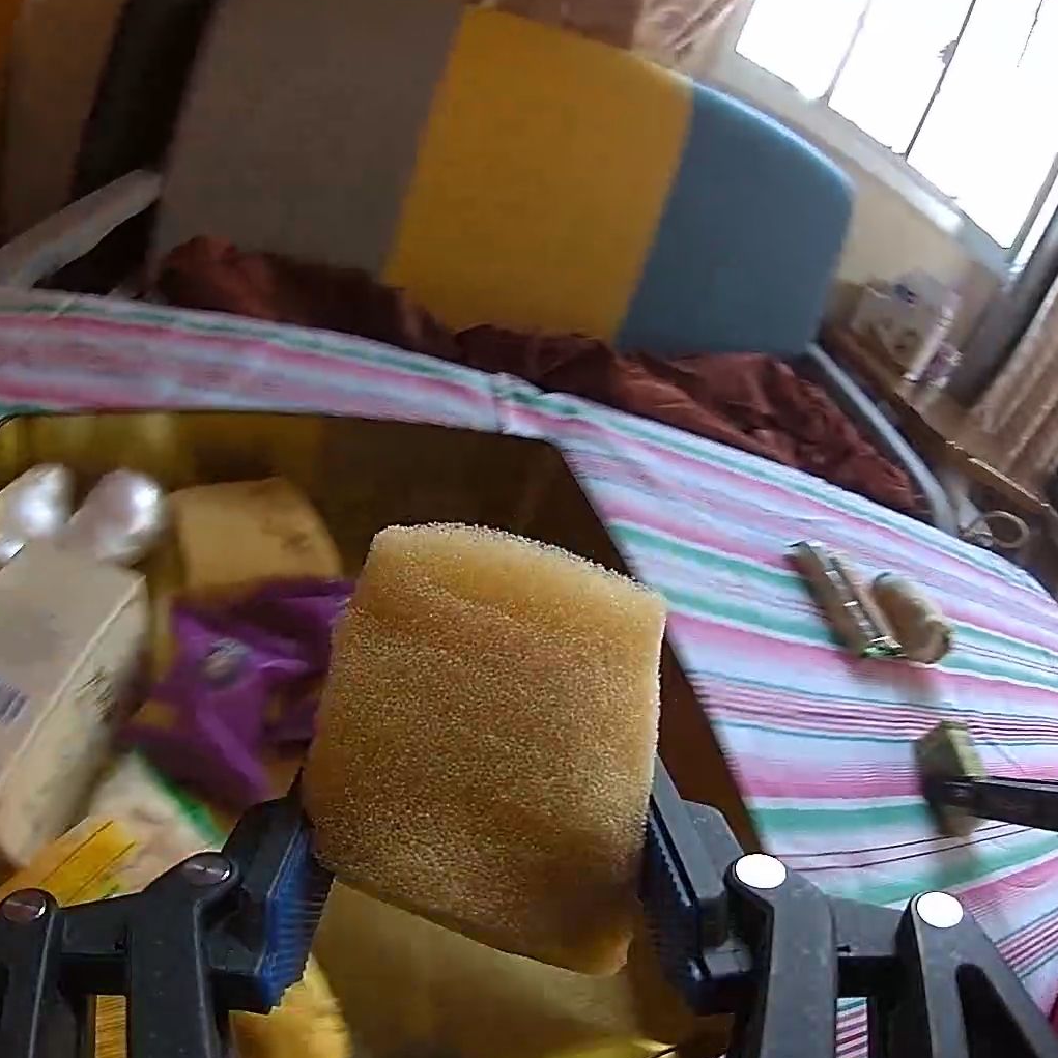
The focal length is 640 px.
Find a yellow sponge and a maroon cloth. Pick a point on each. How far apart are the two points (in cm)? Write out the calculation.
Yellow sponge: at (480, 763), depth ~ 9.2 cm
Maroon cloth: at (750, 403), depth ~ 64.1 cm
Difference across the image ~ 37.0 cm
Depth difference = 64.1 - 9.2 = 54.9 cm
Straight-line distance = sqrt(difference across the image**2 + depth difference**2) = sqrt(37.0**2 + 54.9**2) = 66.2 cm
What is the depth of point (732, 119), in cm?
77.8
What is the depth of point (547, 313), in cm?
92.3
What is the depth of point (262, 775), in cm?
18.9
